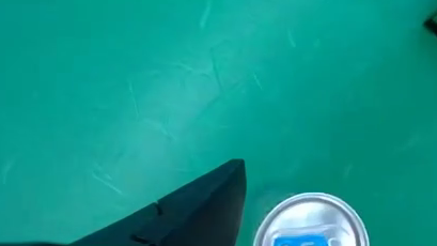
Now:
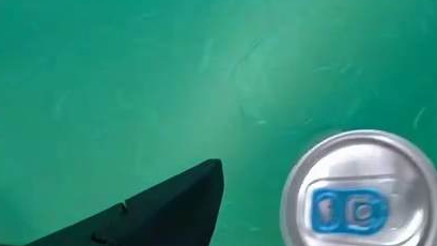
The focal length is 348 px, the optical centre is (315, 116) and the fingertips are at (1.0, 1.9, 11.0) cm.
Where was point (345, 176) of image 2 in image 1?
[298, 227]
